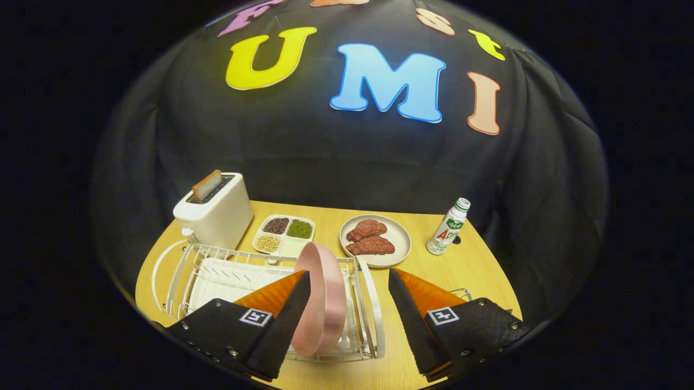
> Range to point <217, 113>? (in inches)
16.1
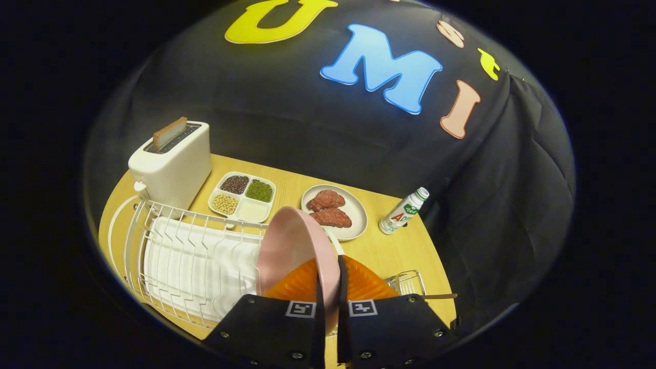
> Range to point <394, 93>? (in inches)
16.6
